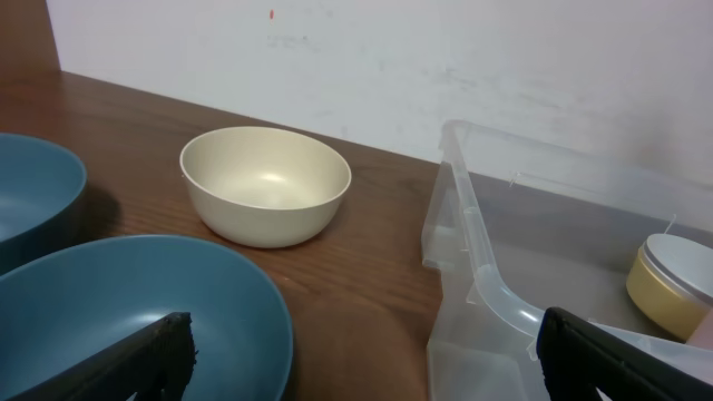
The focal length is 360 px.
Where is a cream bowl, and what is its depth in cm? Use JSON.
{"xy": [269, 178], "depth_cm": 43.8}
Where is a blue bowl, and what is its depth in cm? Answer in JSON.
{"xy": [87, 294], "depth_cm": 24.1}
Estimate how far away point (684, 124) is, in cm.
53.6
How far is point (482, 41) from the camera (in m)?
0.510
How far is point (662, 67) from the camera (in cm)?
50.1
